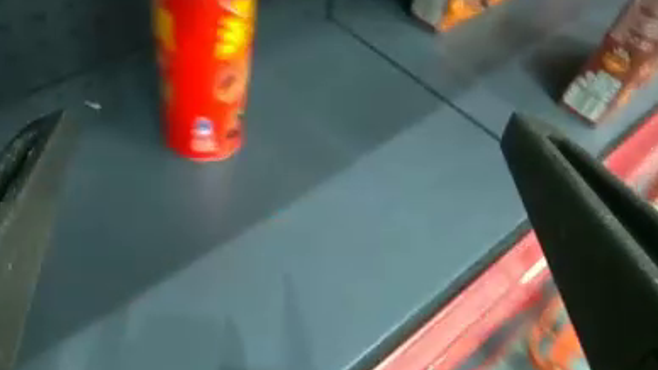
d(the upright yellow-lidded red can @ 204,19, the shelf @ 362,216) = 18.6 cm
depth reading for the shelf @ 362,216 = 43.4 cm
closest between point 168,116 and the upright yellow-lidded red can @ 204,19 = the upright yellow-lidded red can @ 204,19
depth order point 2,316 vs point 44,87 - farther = point 44,87
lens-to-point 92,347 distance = 32.8 cm
